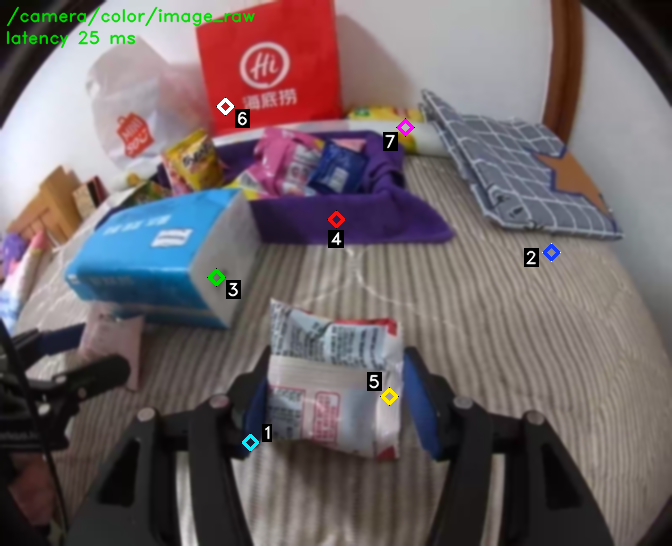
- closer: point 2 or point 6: Point 2.
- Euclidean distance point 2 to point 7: 26.3 cm.
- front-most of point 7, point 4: Point 4.
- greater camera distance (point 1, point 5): Point 5.
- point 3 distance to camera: 13.2 cm.
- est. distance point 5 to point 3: 10.8 cm.
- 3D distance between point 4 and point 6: 35.6 cm.
